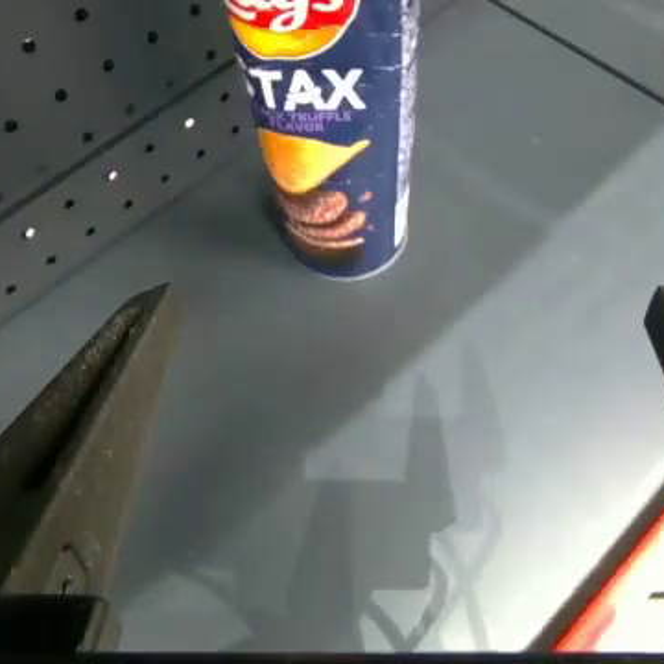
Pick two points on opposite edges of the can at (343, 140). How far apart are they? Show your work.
Real span ≈ 5.5 cm
Edges: (259, 140), (412, 140)
Span in the image = 412 − 259 = 153 px
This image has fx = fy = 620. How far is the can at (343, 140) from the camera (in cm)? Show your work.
Depth = focal length × real span ÷ span in the image = 620 × 5.5 ÷ 153 = 22.3 cm
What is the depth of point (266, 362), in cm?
28.5
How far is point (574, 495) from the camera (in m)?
0.256
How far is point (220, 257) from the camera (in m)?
0.310
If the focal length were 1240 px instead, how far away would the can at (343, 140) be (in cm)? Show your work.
Depth = focal length × real span ÷ span in the image = 1240 × 5.5 ÷ 153 = 44.6 cm
